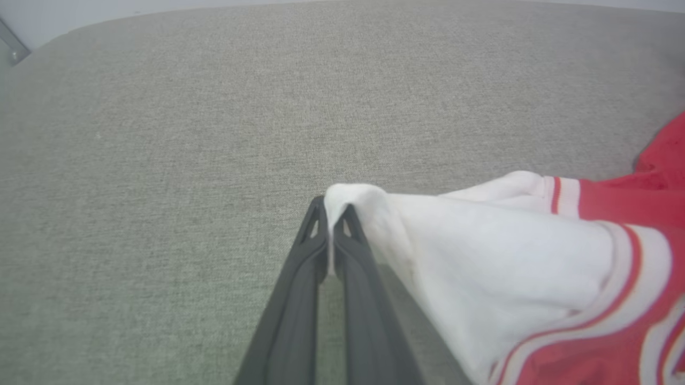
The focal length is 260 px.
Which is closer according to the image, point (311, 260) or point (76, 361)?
point (311, 260)

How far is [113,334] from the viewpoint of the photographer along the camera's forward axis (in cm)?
11.0

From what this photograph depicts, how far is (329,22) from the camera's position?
0.888ft

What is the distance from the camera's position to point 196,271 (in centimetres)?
12.4

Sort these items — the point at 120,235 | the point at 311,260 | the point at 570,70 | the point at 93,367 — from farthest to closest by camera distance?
the point at 570,70 > the point at 120,235 > the point at 93,367 > the point at 311,260

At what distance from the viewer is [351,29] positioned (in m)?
0.258

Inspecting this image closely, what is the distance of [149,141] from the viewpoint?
0.556ft

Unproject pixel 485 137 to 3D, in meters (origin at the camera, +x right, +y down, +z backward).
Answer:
(0.094, -0.031, -0.170)

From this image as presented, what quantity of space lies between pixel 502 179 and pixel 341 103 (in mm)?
114

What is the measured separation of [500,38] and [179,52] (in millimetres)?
306

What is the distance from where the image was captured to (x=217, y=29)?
0.881 ft

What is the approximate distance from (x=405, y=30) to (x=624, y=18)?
303 mm

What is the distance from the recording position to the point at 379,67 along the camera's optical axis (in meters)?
0.216

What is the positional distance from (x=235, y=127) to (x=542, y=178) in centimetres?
19.0

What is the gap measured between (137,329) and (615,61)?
0.410 meters

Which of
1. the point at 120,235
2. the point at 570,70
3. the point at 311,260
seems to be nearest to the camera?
the point at 311,260

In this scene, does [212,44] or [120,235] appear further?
[212,44]

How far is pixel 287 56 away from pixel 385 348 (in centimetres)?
23.3

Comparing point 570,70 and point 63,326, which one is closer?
point 63,326

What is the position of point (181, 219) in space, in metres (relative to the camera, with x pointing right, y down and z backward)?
(-0.086, 0.019, -0.138)

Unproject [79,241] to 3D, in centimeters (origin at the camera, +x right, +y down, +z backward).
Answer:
(-13.9, 3.0, -13.1)

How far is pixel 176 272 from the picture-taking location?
4.88 inches

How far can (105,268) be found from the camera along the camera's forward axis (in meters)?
0.124
